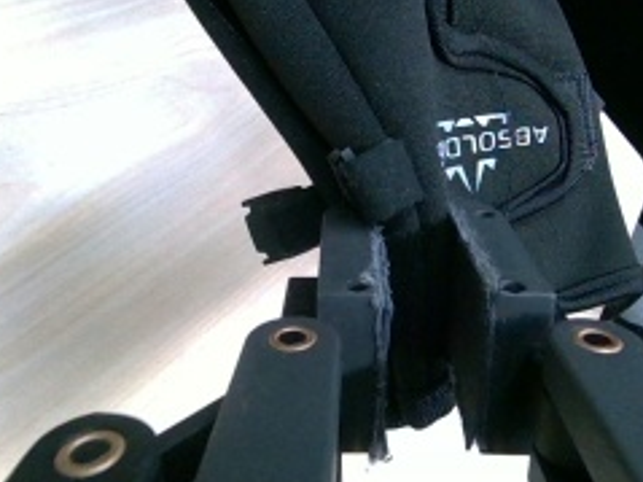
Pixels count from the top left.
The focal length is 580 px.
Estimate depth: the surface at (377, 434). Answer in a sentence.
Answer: The camera is 8.1 cm from the surface at (377, 434).
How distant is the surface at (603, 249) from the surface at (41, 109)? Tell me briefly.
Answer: Estimated: 20.2 cm.
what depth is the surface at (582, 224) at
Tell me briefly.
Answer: Roughly 14.2 cm from the viewpoint.
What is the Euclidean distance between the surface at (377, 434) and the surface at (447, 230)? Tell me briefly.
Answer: 3.5 cm
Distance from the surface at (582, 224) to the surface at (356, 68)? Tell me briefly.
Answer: Close to 8.1 cm.
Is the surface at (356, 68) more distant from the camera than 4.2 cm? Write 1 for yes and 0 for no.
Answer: 1
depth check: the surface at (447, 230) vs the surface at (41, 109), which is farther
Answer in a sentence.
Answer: The farther one is the surface at (41, 109).
